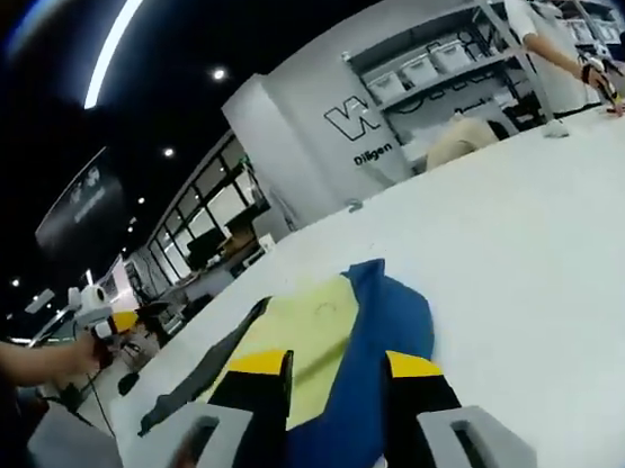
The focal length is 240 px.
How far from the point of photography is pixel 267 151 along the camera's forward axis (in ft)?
9.020

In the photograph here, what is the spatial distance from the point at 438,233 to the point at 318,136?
2.616 meters

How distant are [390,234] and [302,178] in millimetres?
2321

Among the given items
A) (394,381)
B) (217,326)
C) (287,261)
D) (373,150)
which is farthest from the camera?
(373,150)

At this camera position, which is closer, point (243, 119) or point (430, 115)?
point (430, 115)

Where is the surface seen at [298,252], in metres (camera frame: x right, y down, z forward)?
(-0.046, 0.063, 0.811)

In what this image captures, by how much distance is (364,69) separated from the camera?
2.016 meters

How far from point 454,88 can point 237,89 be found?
2741mm

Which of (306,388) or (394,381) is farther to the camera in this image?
(306,388)

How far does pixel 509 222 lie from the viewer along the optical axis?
254 millimetres

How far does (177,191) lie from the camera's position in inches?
187.01

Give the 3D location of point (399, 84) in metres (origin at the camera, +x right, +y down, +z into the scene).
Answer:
(0.718, -1.298, 1.654)

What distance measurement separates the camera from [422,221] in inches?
17.77

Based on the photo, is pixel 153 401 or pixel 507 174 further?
pixel 507 174

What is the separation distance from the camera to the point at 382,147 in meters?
2.458

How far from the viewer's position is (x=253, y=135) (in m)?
2.750

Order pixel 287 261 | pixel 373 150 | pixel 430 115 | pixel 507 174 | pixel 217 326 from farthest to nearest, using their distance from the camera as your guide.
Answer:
1. pixel 373 150
2. pixel 430 115
3. pixel 287 261
4. pixel 217 326
5. pixel 507 174

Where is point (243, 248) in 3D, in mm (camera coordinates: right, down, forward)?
(-735, 146, 2470)

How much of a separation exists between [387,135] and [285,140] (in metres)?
1.163

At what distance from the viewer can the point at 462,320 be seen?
17.9cm

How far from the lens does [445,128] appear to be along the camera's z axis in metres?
1.180

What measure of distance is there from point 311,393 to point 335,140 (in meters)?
2.763

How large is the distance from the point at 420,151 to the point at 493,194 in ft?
5.484
